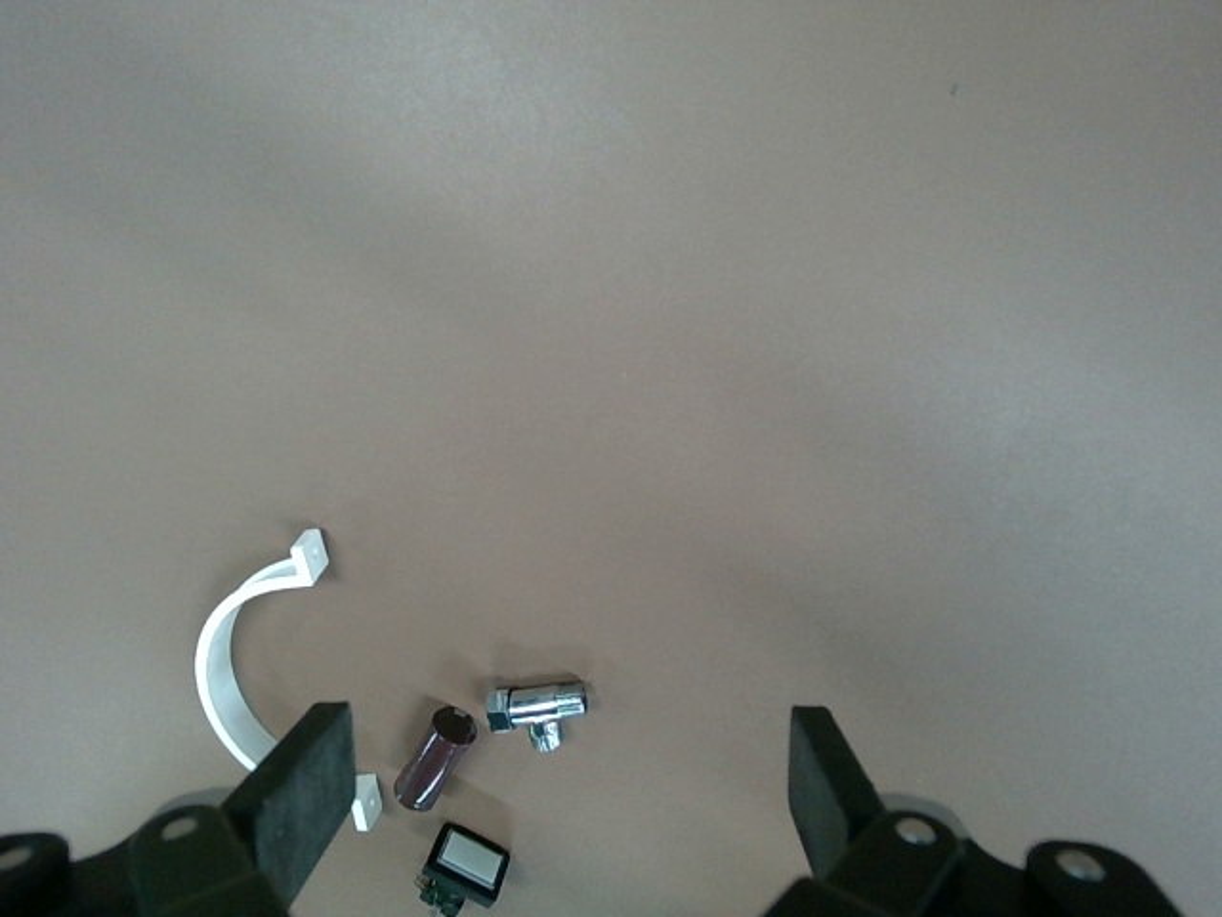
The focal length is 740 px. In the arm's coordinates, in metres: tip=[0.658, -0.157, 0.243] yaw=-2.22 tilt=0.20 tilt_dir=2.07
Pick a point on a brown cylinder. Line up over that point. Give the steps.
Brown cylinder: pixel (451, 734)
Spot straight below the gripper: (634, 459)
Gap right in the image: about -0.112 m
Gap up in the image: about -0.167 m
Image right, in the arm's axes = (cos(yaw), sin(yaw)) = (cos(-2.22), sin(-2.22)) = (-0.605, -0.797)
Image up, in the arm's axes = (-sin(yaw), cos(yaw)) = (0.797, -0.605)
Move = gap right * image right + gap up * image up = -0.112 * (-0.605, -0.797) + (-0.167) * (0.797, -0.605) = (-0.065, 0.190) m
New position = tip + move = (0.658, -0.157) + (-0.065, 0.190) = (0.593, 0.033) m
Distance to move = sqrt((-0.065)^2 + 0.190^2) = 0.201 m
Lined up already (within 0.02 m)? 0.201 >= 0.02, so no
